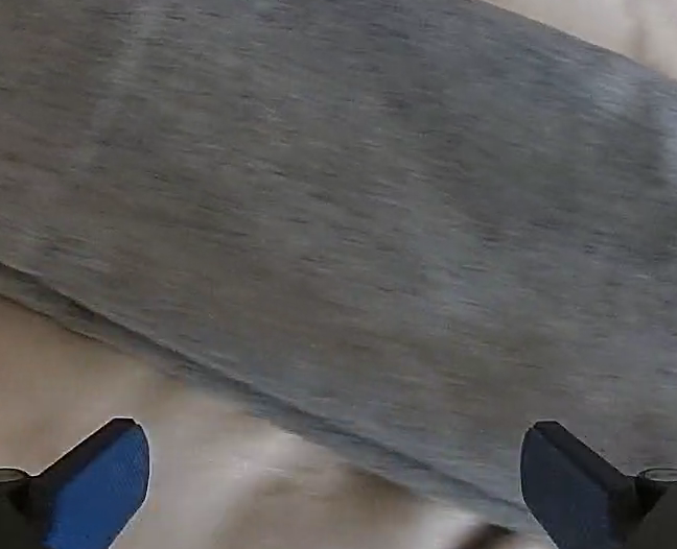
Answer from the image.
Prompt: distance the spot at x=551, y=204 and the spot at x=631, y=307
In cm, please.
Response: 4.1 cm.

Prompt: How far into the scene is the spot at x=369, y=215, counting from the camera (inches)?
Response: 8.6 in.

